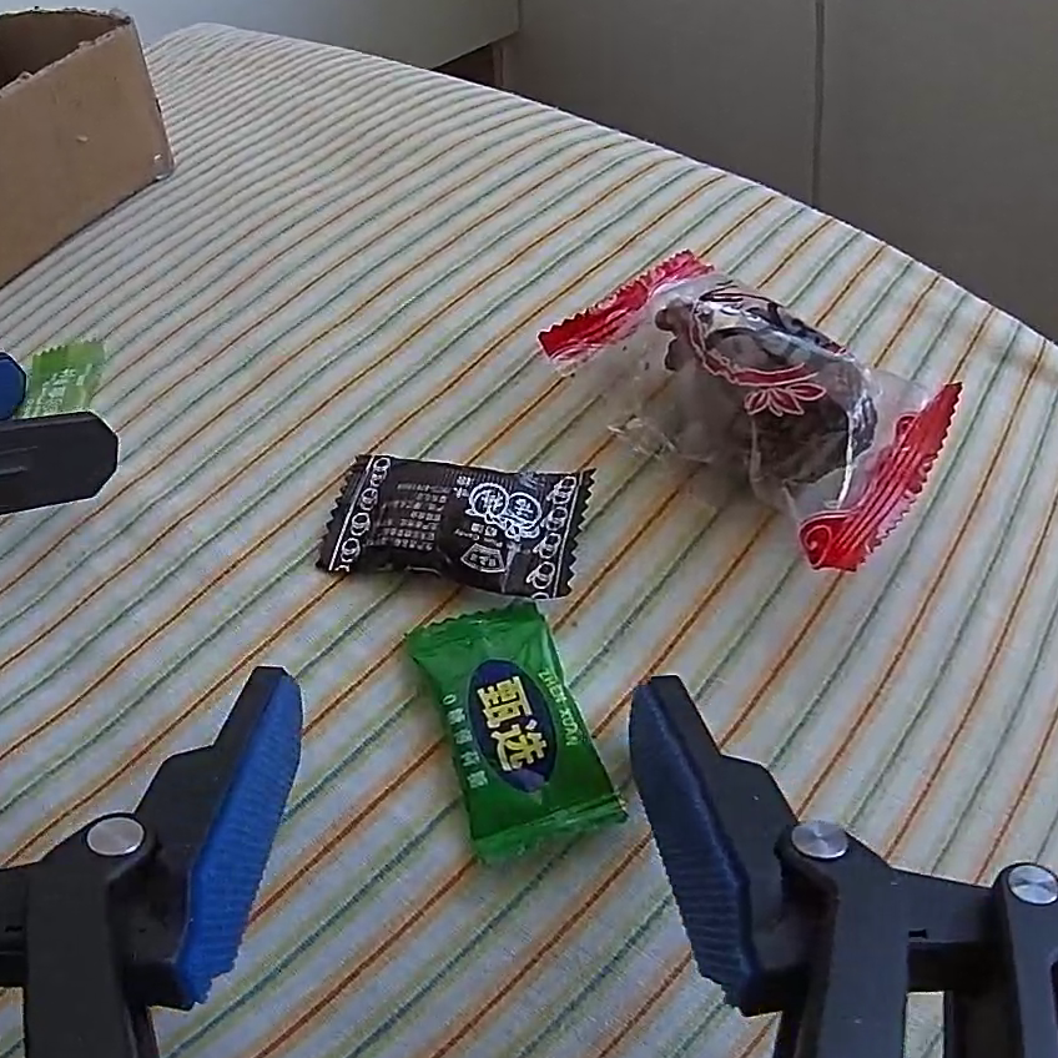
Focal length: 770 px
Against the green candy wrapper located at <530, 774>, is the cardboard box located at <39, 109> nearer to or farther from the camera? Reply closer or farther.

Farther

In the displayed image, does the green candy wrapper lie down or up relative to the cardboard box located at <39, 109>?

Down

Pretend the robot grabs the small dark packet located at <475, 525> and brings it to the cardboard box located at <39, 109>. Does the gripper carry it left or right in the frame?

Left

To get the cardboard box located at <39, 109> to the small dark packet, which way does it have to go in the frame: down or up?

Down

